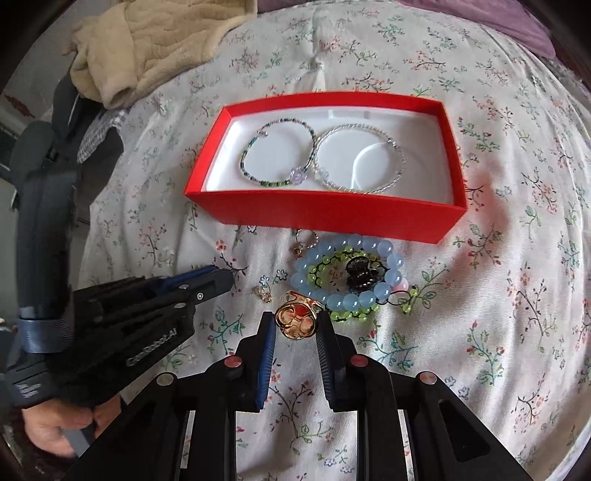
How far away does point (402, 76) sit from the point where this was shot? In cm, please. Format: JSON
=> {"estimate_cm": 19.3}
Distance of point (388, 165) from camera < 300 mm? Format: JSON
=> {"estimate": true}
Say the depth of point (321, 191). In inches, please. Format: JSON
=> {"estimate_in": 4.9}
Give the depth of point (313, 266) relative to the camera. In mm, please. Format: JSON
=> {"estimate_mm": 179}
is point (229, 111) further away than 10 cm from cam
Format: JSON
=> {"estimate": true}
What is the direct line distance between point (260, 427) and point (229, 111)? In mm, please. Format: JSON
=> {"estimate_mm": 286}
